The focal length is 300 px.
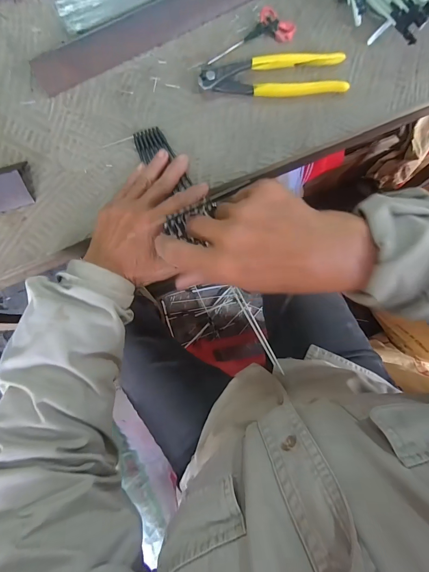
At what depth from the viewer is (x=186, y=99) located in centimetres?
34.5

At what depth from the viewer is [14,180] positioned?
0.310 metres

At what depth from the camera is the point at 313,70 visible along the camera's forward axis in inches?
13.90

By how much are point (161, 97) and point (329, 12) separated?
230 millimetres

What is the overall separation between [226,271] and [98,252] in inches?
5.81

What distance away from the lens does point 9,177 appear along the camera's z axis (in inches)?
12.13

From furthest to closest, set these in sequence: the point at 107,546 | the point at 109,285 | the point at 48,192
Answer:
the point at 48,192
the point at 109,285
the point at 107,546

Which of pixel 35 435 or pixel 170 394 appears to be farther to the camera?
pixel 170 394

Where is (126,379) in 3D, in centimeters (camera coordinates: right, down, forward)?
(-14.5, 15.5, 50.3)

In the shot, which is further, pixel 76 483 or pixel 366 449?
pixel 76 483

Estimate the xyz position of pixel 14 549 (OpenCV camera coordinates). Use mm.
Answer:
(-123, 162, 186)

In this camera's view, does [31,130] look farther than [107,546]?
Yes

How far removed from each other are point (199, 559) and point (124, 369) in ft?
1.160

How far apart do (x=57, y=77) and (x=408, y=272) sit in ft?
1.338

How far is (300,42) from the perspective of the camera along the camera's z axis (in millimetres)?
356

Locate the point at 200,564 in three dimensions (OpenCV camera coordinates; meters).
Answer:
(-0.008, 0.158, 0.172)

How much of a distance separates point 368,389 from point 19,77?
1.828ft

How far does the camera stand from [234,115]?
0.344 m

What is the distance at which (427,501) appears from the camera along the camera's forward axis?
15.5 cm

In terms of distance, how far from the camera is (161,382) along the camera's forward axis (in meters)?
0.478

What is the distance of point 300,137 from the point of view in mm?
339

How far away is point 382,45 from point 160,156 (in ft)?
0.975

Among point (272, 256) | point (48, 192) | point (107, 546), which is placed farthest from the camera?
point (48, 192)
